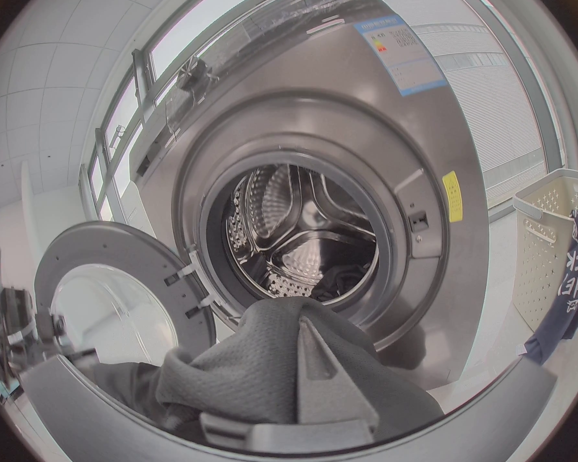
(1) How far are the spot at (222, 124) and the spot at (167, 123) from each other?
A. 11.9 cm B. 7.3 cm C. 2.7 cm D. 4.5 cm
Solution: A
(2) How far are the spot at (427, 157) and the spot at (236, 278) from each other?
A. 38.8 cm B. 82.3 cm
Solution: A
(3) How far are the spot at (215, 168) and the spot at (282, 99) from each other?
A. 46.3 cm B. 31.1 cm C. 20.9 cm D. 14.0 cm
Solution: D
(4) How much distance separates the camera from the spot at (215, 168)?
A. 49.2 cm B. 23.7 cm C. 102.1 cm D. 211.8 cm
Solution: B
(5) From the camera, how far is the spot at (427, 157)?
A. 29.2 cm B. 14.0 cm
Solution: B
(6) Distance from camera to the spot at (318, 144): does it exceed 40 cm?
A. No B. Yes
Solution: A
